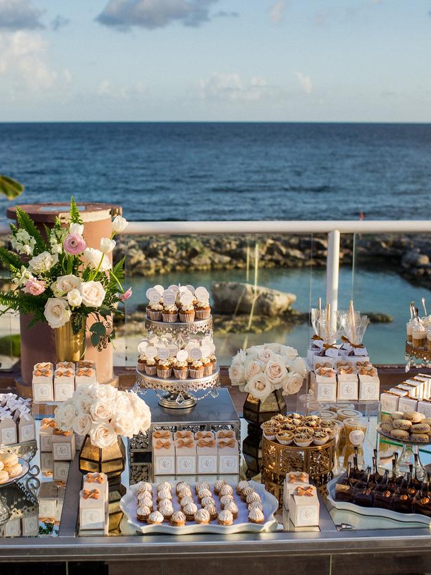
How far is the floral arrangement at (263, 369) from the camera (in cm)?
351.0
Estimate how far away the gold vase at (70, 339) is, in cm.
398.2
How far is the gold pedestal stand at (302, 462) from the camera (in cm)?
299.2
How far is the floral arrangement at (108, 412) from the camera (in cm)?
294.3
